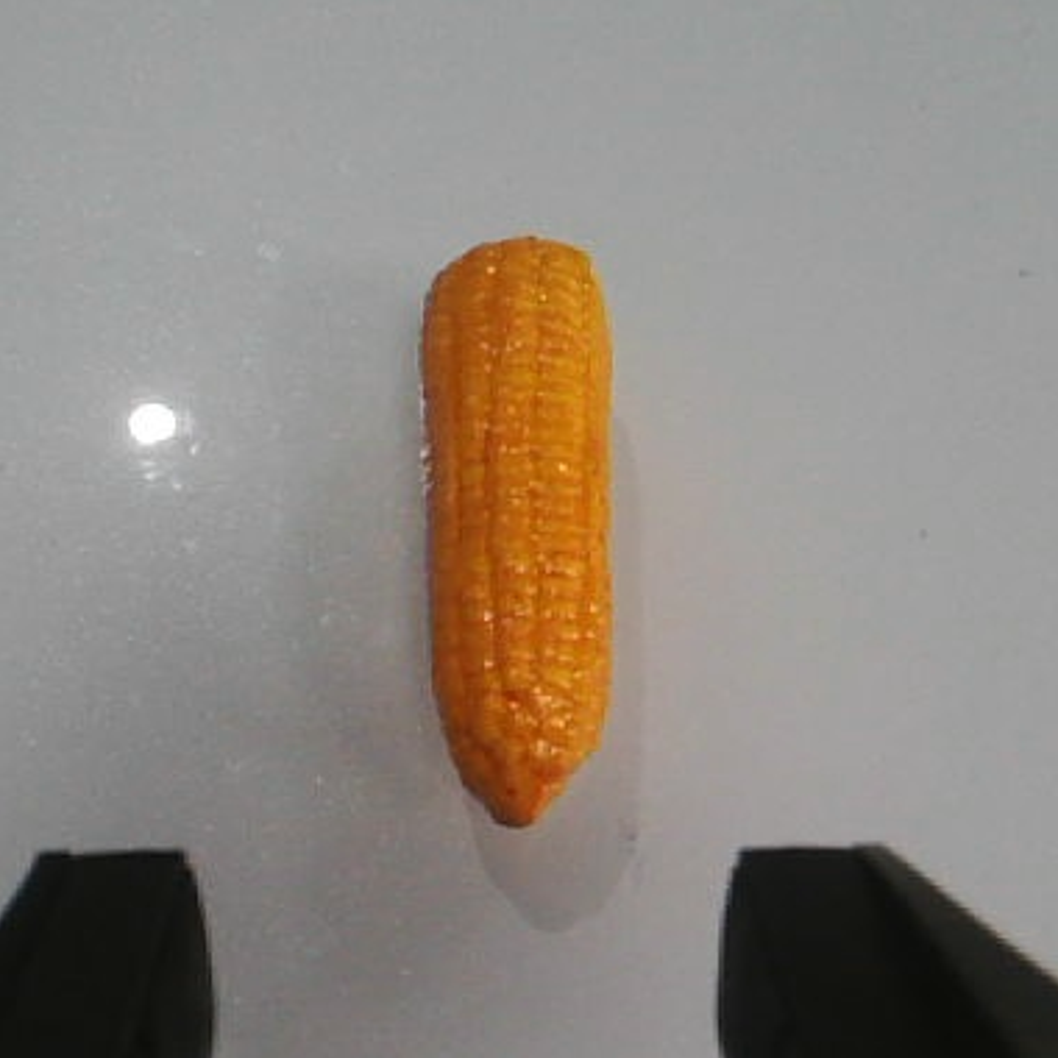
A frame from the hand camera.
**Question:** How wide is the corn at pixel <519, 519> where the fingers would close on it? No need to be exact.
**Answer:** ~4 cm

**Question:** What's the span of the corn at pixel <519, 519> along its longest direction? No need to be exact.
**Answer:** ~13 cm

